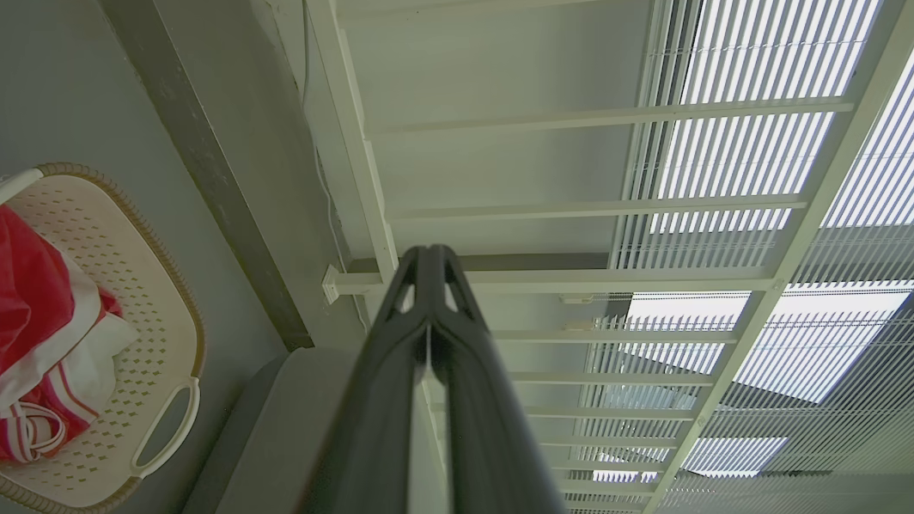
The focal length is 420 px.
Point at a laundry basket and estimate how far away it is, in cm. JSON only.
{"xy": [64, 198], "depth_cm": 36.9}
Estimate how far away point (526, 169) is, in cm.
105.1
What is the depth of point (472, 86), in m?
0.925
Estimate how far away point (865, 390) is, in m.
1.242
